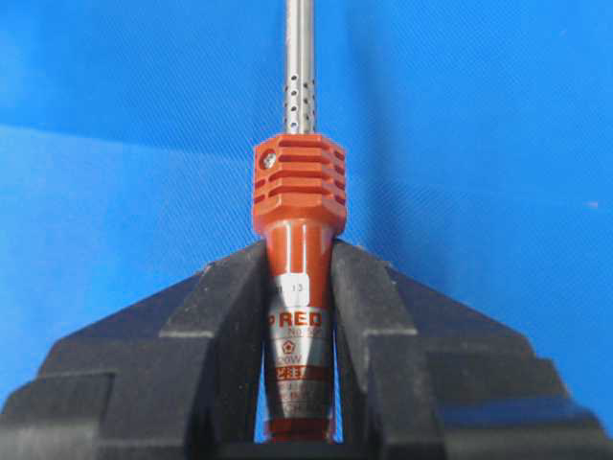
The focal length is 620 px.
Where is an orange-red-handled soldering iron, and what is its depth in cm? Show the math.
Position in the image: (299, 184)
Opposite edges: (254, 220), (345, 220)
Apparent size = 345 - 254 = 91 px
Physical size ≈ 2.2 cm
Depth = focal length · physical size / apparent size = 620 · 2.2 / 91 = 15.0 cm
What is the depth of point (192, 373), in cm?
7.6
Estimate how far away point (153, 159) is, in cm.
20.6
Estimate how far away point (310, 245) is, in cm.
14.6
